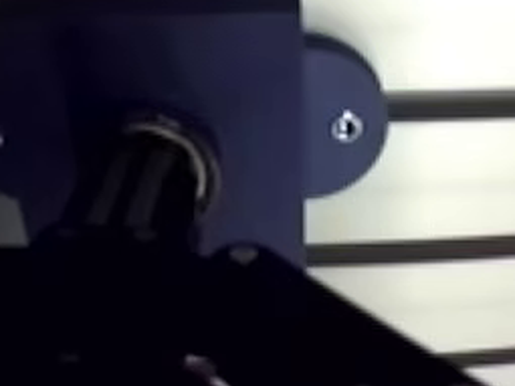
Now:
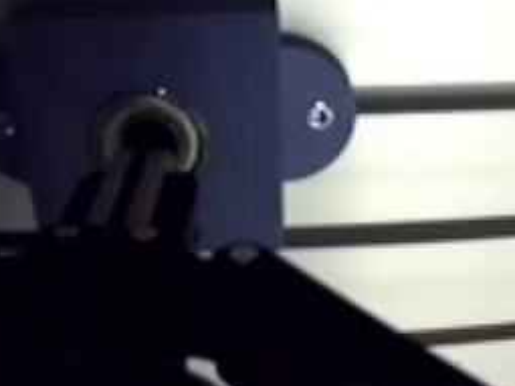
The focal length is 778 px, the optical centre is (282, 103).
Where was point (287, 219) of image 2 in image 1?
[309, 237]
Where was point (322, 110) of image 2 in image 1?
[349, 120]
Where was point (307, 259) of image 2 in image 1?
[332, 278]
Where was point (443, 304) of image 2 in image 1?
[477, 324]
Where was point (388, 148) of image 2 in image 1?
[423, 159]
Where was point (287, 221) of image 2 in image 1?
[309, 239]
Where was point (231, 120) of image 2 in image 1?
[248, 133]
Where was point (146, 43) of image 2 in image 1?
[149, 46]
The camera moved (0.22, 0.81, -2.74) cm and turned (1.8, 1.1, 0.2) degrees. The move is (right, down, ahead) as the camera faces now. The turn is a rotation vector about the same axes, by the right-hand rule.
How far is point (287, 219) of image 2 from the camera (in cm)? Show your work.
In image 1: (309, 237)
Lens distortion: small
With the camera's turn undone = (309, 237) rotated by (-1.8, -1.1, -0.2) degrees = (295, 262)
Disparity in y = 262 − 219 = 43 px
Pixels from centre = 262 − 103 = 159 px
Depth = (focal length × move down − pixels from centre × move ahead) ÷ disparity = (778 × 0.81 − 159 × (-2.74)) ÷ 43 = (630.18 − (-435.66)) ÷ 43 = 1065.84 ÷ 43 = 24.8 cm
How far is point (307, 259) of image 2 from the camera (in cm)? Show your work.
In image 1: (332, 278)
Lens distortion: small
With the camera's turn undone = (332, 278) rotated by (-1.8, -1.1, -0.2) degrees = (318, 304)
Disparity in y = 304 − 259 = 45 px
Pixels from centre = 304 − 103 = 201 px
Depth = (focal length × move down − pixels from centre × move ahead) ÷ disparity = (778 × 0.81 − 201 × (-2.74)) ÷ 45 = (630.18 − (-550.74)) ÷ 45 = 1180.92 ÷ 45 = 26.2 cm
